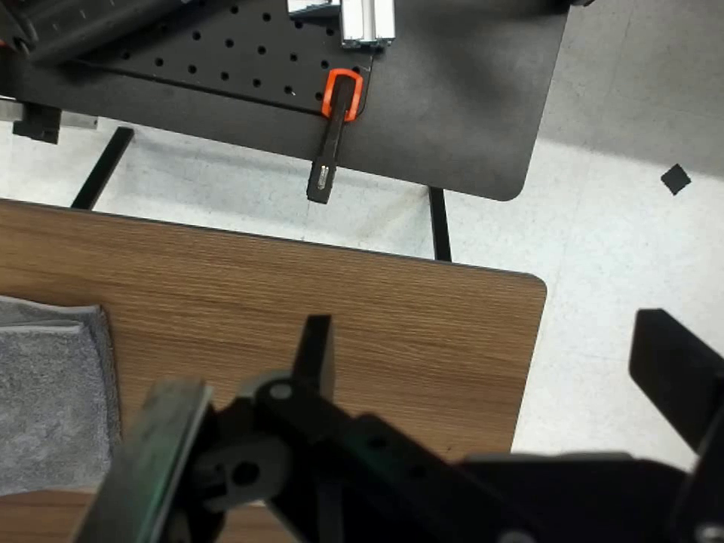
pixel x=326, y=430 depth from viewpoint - 9.7cm
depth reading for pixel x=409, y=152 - 50.7cm
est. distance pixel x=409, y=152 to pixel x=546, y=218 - 84.2cm
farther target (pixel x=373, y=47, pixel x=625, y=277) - Pixel x=625, y=277
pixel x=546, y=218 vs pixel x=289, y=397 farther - Pixel x=546, y=218
